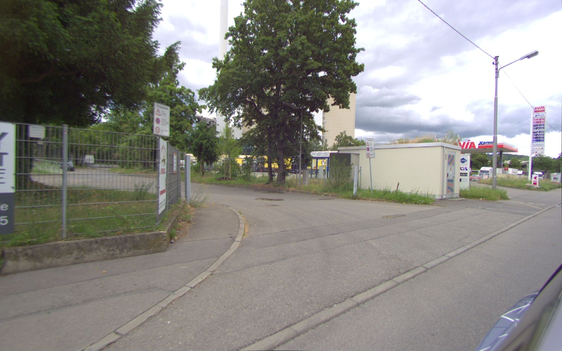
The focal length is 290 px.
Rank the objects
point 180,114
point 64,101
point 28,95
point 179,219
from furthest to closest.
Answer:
point 180,114
point 64,101
point 28,95
point 179,219

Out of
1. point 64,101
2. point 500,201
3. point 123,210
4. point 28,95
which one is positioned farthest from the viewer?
point 500,201

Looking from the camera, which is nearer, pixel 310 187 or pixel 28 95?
pixel 28 95

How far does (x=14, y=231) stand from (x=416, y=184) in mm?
16185

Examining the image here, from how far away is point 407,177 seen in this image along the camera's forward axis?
1605cm

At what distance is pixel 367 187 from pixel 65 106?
44.9 ft

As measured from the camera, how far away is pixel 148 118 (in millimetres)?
35817

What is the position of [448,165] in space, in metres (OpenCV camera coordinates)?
(8.99, -0.31, 15.23)

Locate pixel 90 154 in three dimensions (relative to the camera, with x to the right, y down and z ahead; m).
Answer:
(-2.60, -0.23, 4.04)

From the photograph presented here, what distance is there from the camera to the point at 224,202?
37.1ft

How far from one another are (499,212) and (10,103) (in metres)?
15.7

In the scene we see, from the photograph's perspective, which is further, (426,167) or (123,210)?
(426,167)

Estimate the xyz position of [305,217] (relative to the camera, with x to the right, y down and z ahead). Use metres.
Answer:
(0.82, 1.26, 8.44)

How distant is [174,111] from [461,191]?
27.4 meters

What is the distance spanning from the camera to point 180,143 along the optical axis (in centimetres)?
3185

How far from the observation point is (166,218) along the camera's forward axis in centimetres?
546

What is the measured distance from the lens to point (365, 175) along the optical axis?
18016 millimetres

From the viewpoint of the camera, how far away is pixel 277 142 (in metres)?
19.4

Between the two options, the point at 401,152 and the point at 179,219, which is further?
the point at 401,152

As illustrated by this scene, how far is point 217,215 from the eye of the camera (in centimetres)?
759

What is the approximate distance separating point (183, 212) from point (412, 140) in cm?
1389

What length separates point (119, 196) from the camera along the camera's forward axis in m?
7.67

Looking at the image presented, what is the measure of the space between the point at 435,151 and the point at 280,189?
9.31 metres
